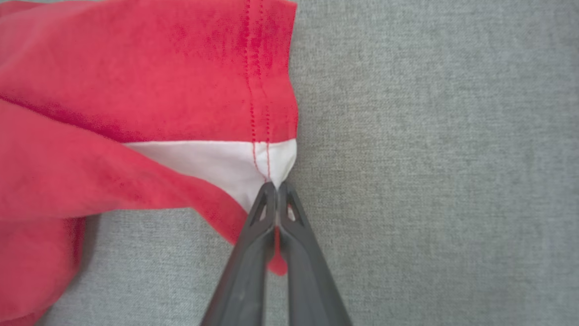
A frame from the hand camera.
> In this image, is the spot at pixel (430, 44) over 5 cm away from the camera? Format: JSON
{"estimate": true}
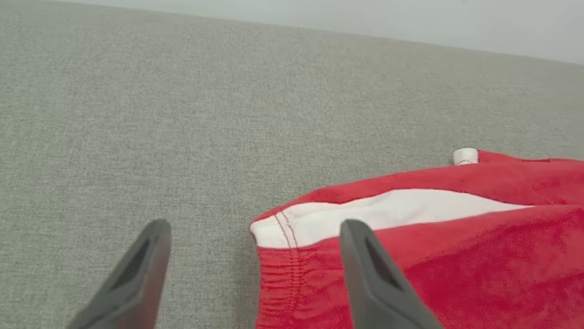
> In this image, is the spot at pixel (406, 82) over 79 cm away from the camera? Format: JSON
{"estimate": false}
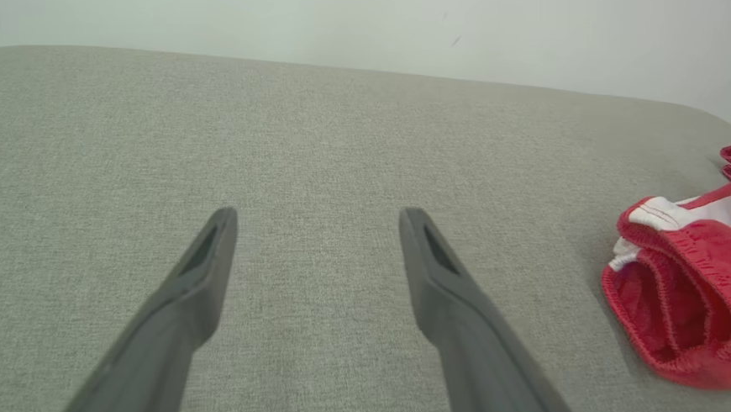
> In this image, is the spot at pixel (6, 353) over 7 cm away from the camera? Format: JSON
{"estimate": true}
